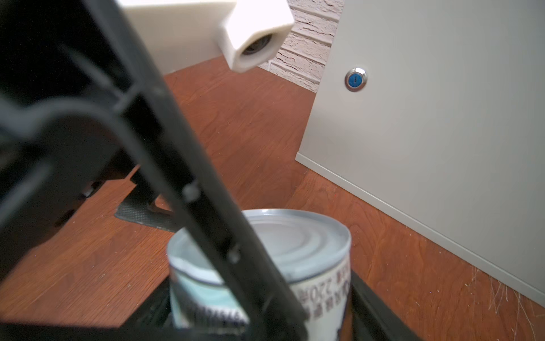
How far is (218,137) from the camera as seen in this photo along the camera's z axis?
0.407 m

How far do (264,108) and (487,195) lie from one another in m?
0.400

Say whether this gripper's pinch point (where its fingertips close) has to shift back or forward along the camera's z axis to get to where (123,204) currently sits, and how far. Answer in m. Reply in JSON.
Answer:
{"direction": "forward", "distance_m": 0.029}

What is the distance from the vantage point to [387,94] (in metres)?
0.227

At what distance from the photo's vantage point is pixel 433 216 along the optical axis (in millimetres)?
280

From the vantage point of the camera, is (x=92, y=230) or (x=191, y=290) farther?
(x=92, y=230)

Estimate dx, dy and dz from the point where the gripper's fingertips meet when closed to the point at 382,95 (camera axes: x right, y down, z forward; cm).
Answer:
(14.8, -13.0, 13.6)

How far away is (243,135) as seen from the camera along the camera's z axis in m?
0.418

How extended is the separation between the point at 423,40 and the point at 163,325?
0.279 m

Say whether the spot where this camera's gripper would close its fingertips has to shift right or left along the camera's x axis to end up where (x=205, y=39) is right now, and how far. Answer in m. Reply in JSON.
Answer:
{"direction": "left", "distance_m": 0.025}

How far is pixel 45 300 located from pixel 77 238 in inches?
2.68

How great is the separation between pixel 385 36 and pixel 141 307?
277mm

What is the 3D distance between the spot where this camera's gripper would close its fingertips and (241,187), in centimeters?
24.5

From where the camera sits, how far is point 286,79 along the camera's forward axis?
1.889ft

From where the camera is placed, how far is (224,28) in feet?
0.283

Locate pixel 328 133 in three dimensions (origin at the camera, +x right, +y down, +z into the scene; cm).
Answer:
(10.8, -4.9, 30.6)

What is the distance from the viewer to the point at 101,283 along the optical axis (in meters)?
0.237

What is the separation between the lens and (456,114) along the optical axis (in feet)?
0.656

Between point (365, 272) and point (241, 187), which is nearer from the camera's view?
point (365, 272)

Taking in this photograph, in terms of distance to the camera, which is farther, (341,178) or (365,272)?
(341,178)

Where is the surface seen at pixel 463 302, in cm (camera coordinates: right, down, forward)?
(27.1, 17.0, 25.5)

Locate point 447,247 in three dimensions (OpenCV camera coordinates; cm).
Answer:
(28.6, 11.6, 29.3)

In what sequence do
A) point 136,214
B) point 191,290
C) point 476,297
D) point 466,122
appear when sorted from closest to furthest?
point 191,290, point 136,214, point 466,122, point 476,297

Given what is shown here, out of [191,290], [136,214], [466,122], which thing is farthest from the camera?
[466,122]

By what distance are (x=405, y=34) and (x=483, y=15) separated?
51 mm

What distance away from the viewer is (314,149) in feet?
1.122

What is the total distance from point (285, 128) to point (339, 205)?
0.201 m
